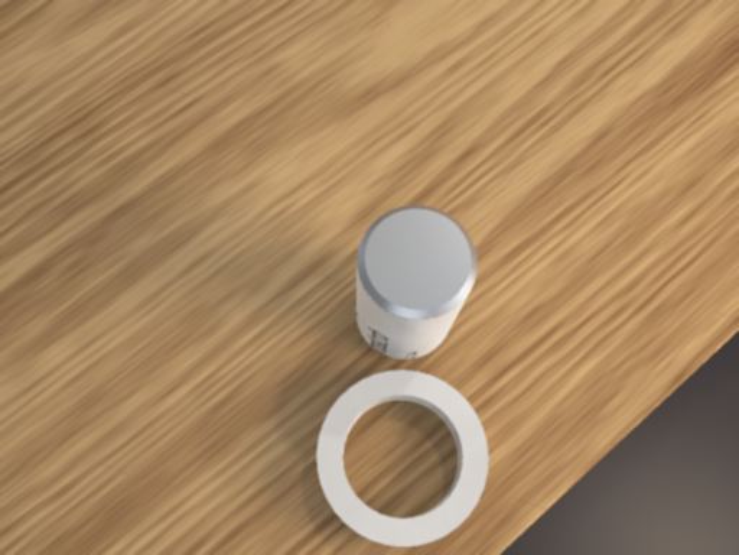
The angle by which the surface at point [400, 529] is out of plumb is 90 degrees.
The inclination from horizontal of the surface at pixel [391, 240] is 0 degrees.
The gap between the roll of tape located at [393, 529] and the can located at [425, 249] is 1.1 cm.
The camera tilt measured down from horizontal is 73 degrees.
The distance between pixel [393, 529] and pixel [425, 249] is 17.7 cm.
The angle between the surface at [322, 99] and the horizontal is 0 degrees.
